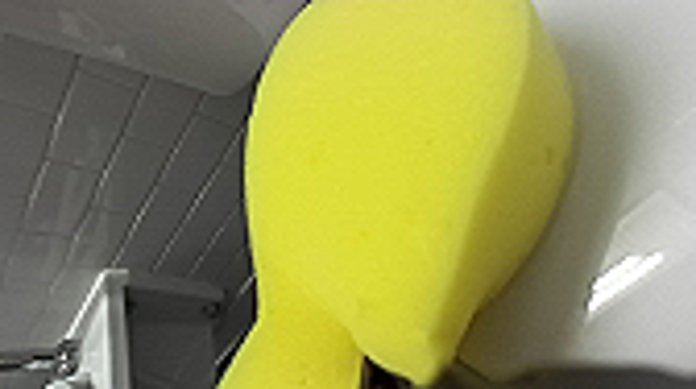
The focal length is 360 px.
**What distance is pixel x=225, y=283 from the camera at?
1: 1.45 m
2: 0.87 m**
2: 0.87 m

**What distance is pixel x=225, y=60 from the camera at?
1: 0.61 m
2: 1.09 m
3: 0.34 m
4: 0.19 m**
3: 0.34 m

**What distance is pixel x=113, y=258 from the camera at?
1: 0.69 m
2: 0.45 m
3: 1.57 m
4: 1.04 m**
1: 0.69 m

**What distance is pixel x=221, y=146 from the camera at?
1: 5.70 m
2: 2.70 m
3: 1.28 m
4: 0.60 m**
4: 0.60 m

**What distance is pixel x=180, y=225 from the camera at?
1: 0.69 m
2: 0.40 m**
1: 0.69 m

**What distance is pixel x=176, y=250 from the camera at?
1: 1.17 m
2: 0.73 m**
2: 0.73 m

